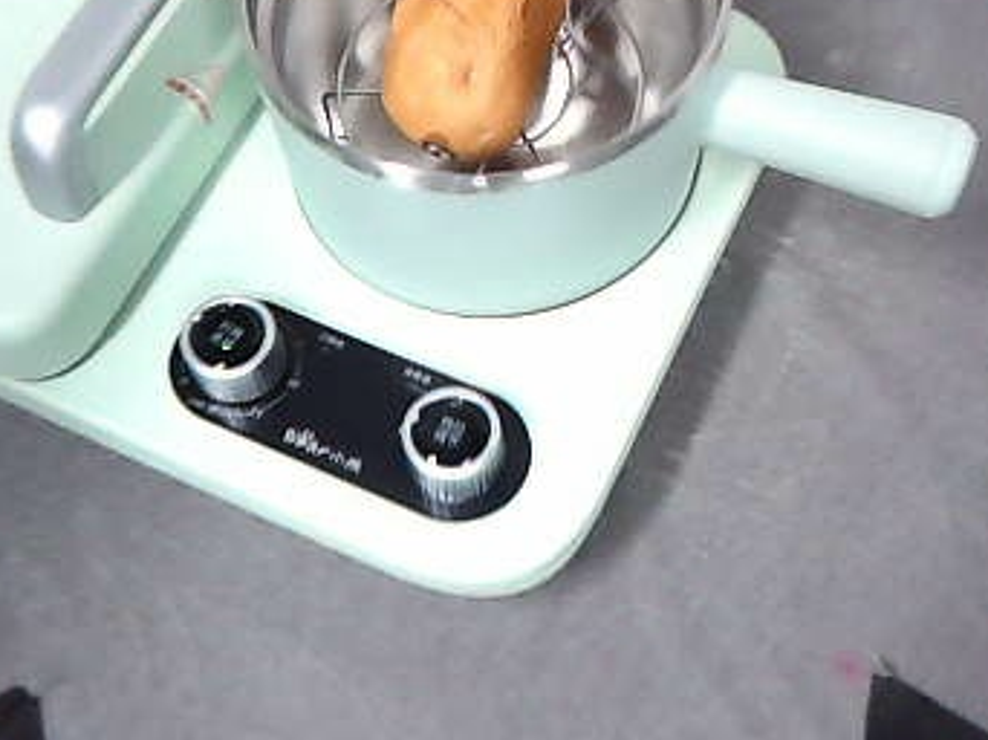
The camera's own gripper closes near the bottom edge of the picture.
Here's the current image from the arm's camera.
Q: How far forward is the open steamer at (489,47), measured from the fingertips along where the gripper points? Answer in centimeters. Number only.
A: 31.7
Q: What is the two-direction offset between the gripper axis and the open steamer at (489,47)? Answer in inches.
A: 0.4 right, 1.3 up
